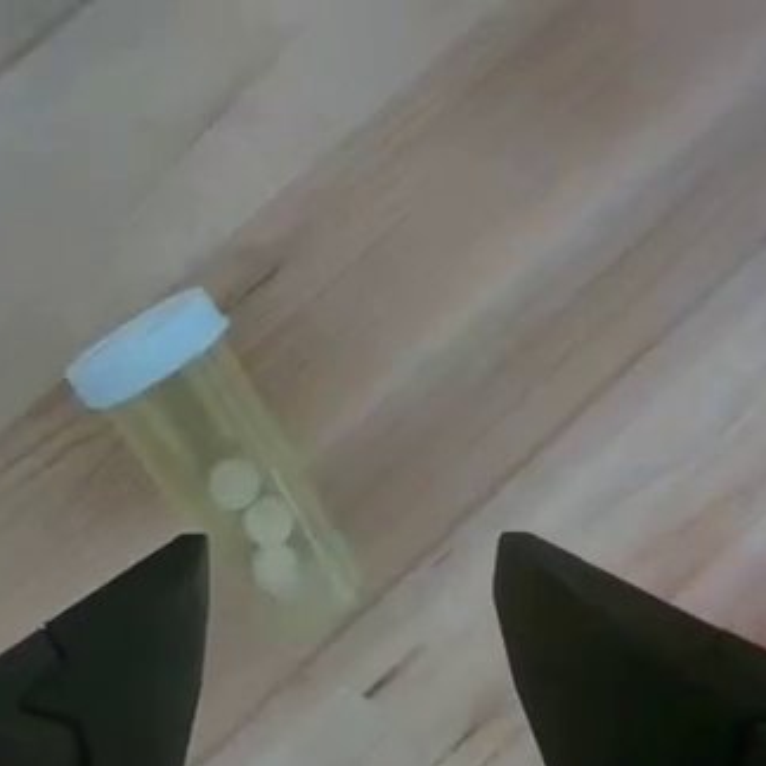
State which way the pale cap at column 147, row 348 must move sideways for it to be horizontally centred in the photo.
right
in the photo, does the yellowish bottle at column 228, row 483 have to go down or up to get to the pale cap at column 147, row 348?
up
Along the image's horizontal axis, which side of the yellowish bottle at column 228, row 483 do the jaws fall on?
right
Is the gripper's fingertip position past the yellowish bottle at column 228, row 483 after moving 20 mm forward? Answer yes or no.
no
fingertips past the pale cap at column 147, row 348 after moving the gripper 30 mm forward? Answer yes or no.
yes
